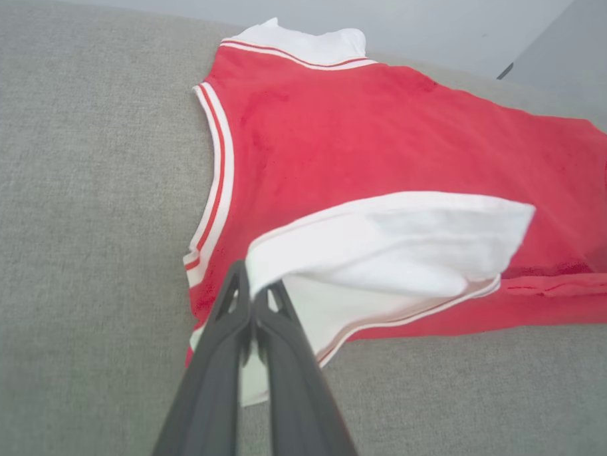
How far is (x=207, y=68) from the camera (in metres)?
0.273

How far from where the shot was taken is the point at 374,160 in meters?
0.277

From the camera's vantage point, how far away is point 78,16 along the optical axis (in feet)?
0.842

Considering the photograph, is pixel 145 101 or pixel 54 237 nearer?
pixel 54 237

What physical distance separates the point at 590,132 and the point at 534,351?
11.55 inches

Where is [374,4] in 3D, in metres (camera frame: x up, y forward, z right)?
(0.362, 0.527, 0.116)

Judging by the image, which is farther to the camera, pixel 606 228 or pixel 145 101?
pixel 606 228

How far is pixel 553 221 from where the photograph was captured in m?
0.311

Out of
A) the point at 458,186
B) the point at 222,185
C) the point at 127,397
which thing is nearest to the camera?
the point at 127,397

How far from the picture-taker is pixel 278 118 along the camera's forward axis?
10.29 inches

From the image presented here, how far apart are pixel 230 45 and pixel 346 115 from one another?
125 mm

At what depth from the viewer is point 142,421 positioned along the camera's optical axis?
0.163 m

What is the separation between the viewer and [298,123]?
26.6 centimetres

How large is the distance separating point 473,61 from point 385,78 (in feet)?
1.539

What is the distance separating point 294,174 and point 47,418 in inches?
8.13

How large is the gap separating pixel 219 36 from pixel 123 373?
0.293 m

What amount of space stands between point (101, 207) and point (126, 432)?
130 mm

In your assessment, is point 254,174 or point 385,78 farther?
point 385,78

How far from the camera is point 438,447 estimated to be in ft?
0.711

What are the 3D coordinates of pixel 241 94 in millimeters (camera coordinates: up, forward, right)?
(109, 258, -51)

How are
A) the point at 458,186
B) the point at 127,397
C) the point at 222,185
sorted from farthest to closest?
1. the point at 458,186
2. the point at 222,185
3. the point at 127,397

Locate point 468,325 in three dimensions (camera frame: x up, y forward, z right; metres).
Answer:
(-0.067, 0.243, 0.112)

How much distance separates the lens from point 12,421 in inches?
5.58
